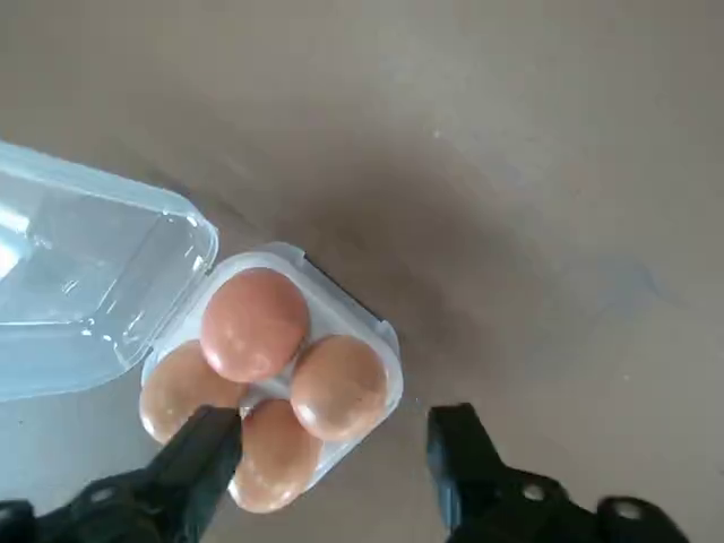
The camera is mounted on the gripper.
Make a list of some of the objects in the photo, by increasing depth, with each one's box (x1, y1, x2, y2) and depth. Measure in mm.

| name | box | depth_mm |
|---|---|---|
| brown egg | [201, 268, 309, 382] | 175 |
| brown egg | [291, 336, 387, 441] | 179 |
| brown egg | [139, 341, 245, 443] | 188 |
| clear plastic egg carton | [143, 242, 403, 490] | 192 |
| brown egg | [229, 399, 322, 512] | 196 |

